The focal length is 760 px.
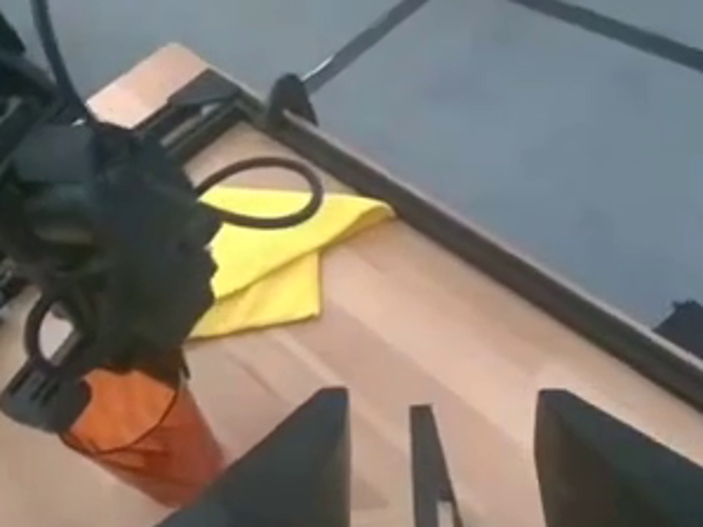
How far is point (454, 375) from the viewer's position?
596mm

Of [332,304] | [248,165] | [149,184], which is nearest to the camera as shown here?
[149,184]

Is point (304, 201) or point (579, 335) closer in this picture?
point (579, 335)

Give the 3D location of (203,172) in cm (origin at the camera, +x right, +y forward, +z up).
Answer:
(-15.2, 80.8, 9.2)

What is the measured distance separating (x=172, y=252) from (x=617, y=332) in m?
0.34

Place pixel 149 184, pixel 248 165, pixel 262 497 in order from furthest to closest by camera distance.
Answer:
pixel 248 165 > pixel 149 184 > pixel 262 497

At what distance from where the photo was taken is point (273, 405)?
0.62 meters

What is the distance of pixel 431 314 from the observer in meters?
0.64

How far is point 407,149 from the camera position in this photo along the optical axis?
2.06m

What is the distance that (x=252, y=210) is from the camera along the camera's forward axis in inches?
29.13

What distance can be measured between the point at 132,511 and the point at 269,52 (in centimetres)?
209.4

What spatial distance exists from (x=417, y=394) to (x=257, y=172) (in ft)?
1.02

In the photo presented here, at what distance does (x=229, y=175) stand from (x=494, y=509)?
0.42 m

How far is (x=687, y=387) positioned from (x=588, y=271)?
1.18 meters

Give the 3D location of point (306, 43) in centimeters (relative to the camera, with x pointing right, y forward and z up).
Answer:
(-13.8, 247.9, 69.0)

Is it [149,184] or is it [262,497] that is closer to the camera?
[262,497]

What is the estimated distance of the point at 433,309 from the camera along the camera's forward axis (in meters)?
0.64

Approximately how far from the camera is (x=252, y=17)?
2640 mm

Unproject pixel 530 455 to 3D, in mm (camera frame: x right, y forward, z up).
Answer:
(128, 543, -137)

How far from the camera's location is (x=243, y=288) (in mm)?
689

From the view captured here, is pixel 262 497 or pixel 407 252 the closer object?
pixel 262 497

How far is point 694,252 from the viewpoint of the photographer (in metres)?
1.65

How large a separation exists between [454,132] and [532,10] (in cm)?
55.0
